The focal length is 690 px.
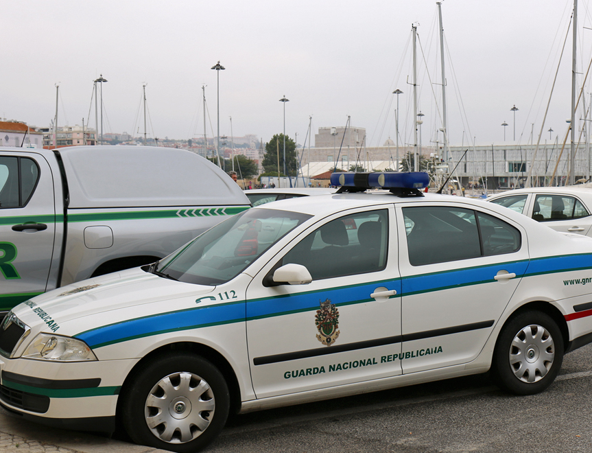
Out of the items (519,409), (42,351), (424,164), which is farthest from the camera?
(424,164)

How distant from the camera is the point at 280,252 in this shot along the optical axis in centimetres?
464

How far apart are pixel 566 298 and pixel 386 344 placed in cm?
168

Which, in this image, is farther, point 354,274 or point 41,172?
point 41,172

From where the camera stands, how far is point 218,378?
14.0ft

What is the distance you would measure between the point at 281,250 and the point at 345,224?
22.4 inches

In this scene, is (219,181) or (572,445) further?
(219,181)

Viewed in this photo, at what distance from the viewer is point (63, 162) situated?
668 cm

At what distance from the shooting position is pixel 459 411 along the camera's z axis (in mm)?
5101

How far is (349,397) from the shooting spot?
5.52 meters

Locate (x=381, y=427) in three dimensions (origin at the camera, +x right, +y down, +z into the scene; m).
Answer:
(0.60, 1.41, 4.78)

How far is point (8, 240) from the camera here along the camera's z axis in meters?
6.03

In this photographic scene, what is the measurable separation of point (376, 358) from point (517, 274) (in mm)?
1368

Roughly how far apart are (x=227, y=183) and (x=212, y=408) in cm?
340

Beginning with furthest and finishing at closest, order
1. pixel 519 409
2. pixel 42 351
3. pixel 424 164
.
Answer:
pixel 424 164
pixel 519 409
pixel 42 351

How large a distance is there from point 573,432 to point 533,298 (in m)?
1.07

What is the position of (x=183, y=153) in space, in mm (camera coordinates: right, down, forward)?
(-1190, -772, 7282)

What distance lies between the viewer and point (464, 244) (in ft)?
17.2

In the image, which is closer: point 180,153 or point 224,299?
point 224,299

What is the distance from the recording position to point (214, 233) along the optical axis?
18.0ft

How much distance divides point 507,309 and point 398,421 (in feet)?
3.98

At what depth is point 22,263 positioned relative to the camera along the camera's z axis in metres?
6.08

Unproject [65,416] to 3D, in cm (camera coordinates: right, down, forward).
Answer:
(-137, 113, 407)
